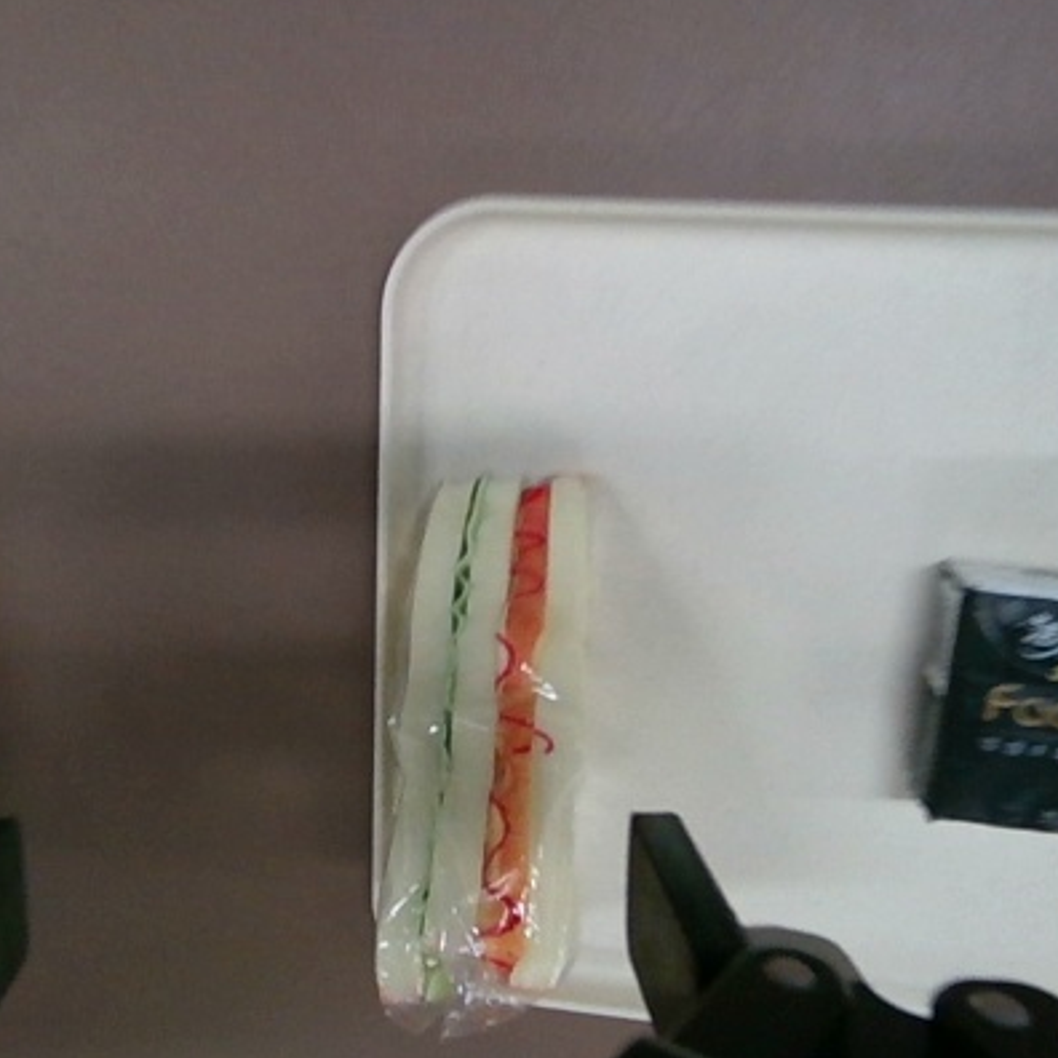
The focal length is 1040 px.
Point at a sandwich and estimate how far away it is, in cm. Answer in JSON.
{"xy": [484, 749], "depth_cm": 27.4}
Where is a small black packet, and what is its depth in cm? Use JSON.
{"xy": [1037, 701], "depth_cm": 28.2}
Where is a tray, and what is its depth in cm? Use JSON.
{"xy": [794, 340], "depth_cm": 30.1}
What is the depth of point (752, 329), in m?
0.303
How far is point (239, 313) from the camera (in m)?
0.329
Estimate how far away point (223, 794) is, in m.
0.367
